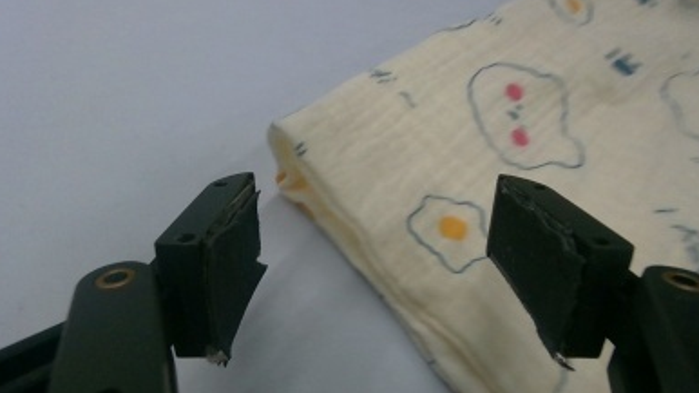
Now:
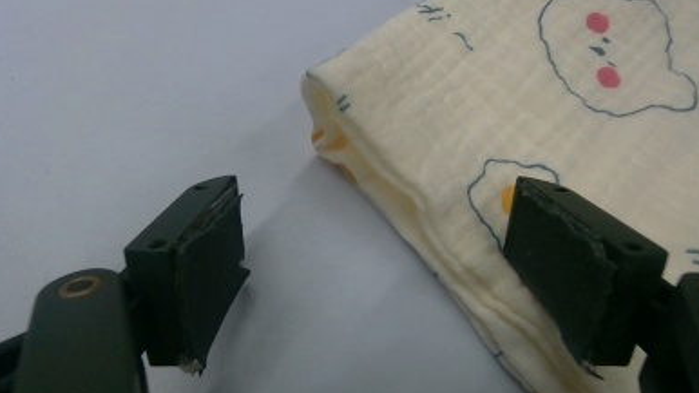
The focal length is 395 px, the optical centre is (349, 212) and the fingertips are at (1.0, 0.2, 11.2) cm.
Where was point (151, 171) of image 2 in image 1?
[127, 205]
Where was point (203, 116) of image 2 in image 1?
[175, 158]
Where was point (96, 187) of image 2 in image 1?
[73, 219]
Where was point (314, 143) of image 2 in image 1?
[278, 184]
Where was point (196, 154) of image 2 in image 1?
[170, 191]
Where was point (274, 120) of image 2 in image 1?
[240, 163]
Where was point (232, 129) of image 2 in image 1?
[202, 170]
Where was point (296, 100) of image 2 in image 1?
[259, 146]
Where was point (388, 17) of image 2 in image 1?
[343, 80]
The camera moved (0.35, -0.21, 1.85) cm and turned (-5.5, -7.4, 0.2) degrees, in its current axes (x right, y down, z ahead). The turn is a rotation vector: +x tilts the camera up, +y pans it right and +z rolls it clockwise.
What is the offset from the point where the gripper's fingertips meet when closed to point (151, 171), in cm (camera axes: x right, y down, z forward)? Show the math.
Same point in image 1: (127, 205)
Lens distortion: small
Without the rotation = (127, 205) rotated by (5.5, 7.4, -0.2) degrees = (189, 169)
Shift in x = 189 − 151 = 38 px
Pixels from centre = 189 − 349 = -160 px
Depth = (focal length × move right − pixels from centre × move ahead) ÷ shift = (395 × 0.35 − (-160) × 1.85) ÷ 38 = (138.25 − (-296)) ÷ 38 = 434.25 ÷ 38 = 11.4 cm
Right of the camera = (x − centre x) × depth ÷ focal length = (151 − 349) × 11.4 ÷ 395 = -5.7 cm
Down from the camera = (y − centre y) × depth ÷ focal length = (171 − 212) × 11.4 ÷ 395 = -1.2 cm
From the fingertips = (right, down, depth) − fingertips = (-5.7, -1.2, 11.4) − (1.0, 0.2, 11.2) = (-6.7, -1.4, 0.2) cm
Would the fingertips close on that exact spot? no
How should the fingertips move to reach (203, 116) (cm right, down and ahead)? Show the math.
Same point in image 1: (175, 158)
Lens distortion: small
Without the rotation = (175, 158) rotated by (5.5, 7.4, -0.2) degrees = (230, 123)
Shift in x = 230 − 203 = 27 px
Pixels from centre = 230 − 349 = -119 px
Depth = (focal length × move right − pixels from centre × move ahead) ÷ shift = (395 × 0.35 − (-119) × 1.85) ÷ 27 = (138.25 − (-220.15)) ÷ 27 = 358.4 ÷ 27 = 13.3 cm
Right of the camera = (x − centre x) × depth ÷ focal length = (203 − 349) × 13.3 ÷ 395 = -4.9 cm
Down from the camera = (y − centre y) × depth ÷ focal length = (116 − 212) × 13.3 ÷ 395 = -3.2 cm
From the fingertips = (right, down, depth) − fingertips = (-4.9, -3.2, 13.3) − (1.0, 0.2, 11.2) = (-5.9, -3.4, 2.1) cm
Would the fingertips close on that exact spot? no
